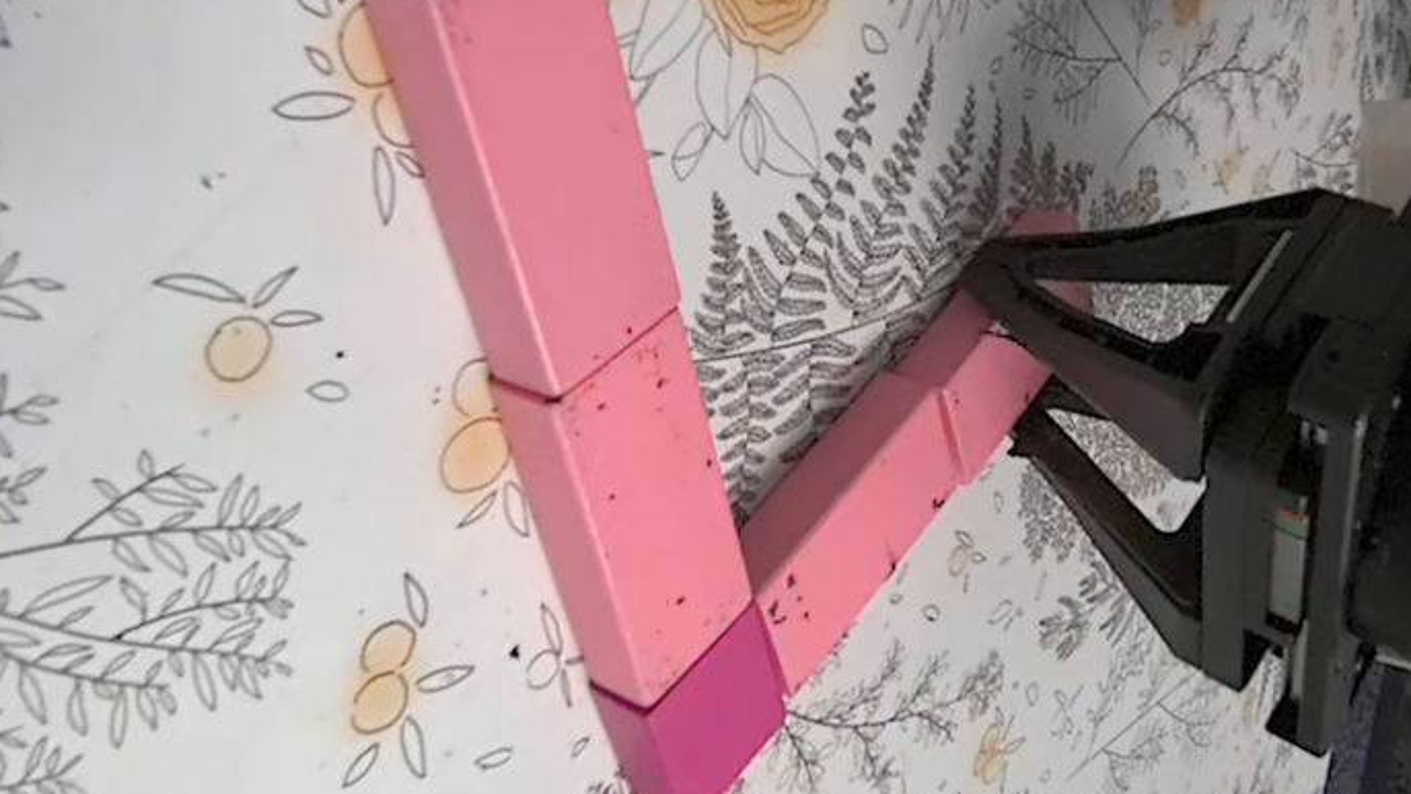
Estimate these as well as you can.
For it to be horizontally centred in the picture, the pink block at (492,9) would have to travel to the right.
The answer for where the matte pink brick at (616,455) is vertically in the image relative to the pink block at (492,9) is down.
